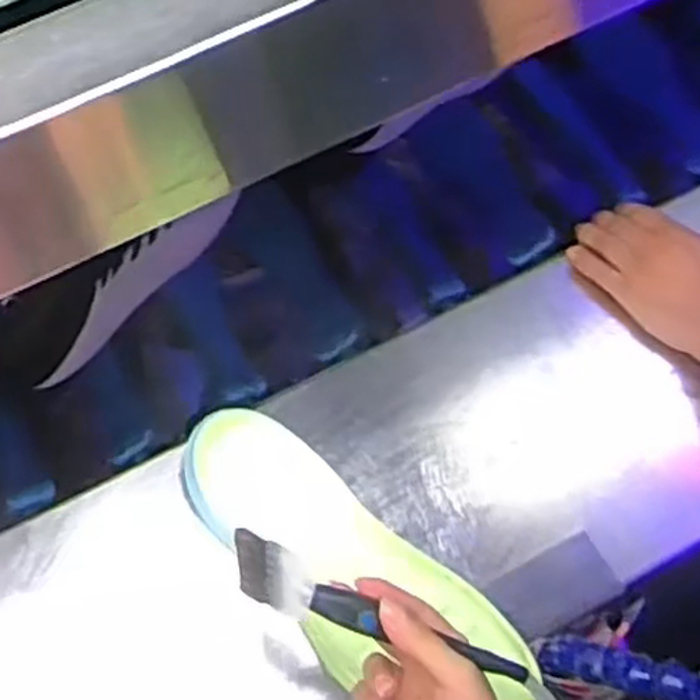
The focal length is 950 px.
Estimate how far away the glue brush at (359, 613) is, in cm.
52.9
